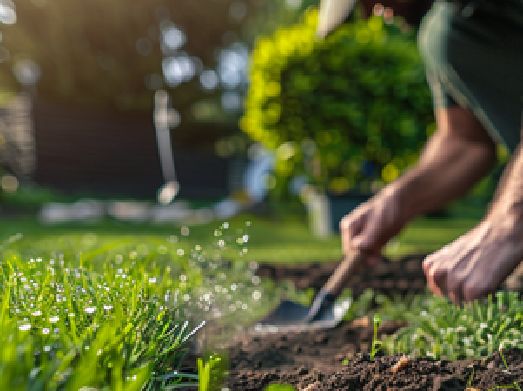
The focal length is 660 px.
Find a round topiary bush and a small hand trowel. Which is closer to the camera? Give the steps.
Round topiary bush: pixel (339, 103), depth ≈ 234.8 cm
Small hand trowel: pixel (318, 306), depth ≈ 99.4 cm
Depths: 99.4 < 234.8
Closer to the camera: small hand trowel
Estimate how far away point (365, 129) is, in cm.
241.3
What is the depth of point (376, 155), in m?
2.527
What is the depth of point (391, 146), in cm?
250.0
